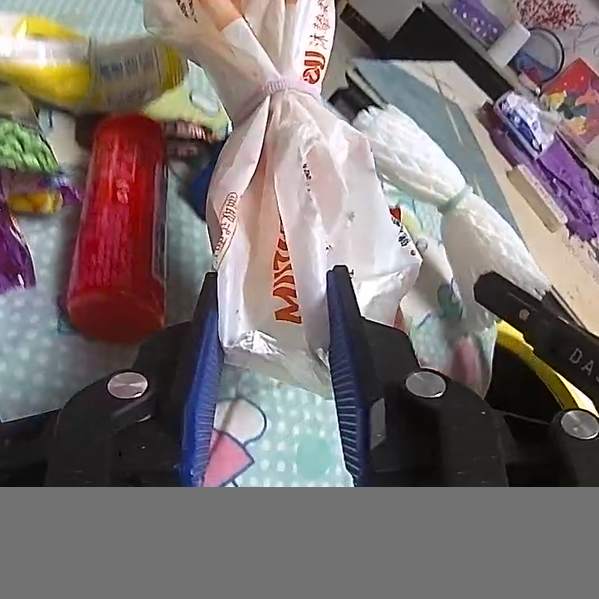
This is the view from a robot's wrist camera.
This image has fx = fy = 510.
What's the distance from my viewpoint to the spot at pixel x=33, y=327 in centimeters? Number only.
14.9

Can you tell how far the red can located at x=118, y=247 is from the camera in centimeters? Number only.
16.1

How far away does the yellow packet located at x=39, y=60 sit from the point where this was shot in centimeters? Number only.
18.8

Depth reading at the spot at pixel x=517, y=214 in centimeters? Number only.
90.6

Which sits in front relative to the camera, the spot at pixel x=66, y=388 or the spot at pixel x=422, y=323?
spot at pixel x=66, y=388

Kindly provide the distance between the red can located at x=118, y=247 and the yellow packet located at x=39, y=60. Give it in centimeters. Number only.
9.7

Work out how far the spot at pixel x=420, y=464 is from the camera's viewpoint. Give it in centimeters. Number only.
7.2

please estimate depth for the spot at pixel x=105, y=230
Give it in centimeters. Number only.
16.4

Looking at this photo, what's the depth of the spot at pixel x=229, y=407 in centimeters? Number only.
17.2

